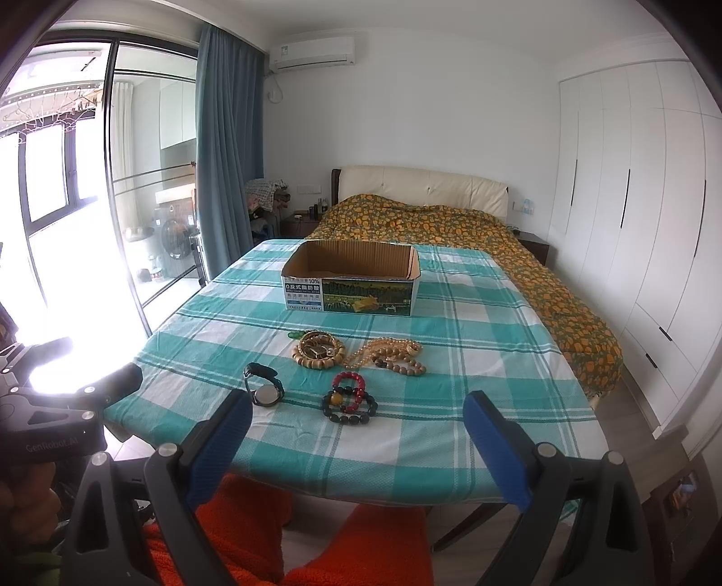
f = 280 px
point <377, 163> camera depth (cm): 243.0
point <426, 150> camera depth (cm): 229.3
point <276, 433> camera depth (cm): 33.2
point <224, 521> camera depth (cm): 27.2
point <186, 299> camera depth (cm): 205.3
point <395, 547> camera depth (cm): 28.7
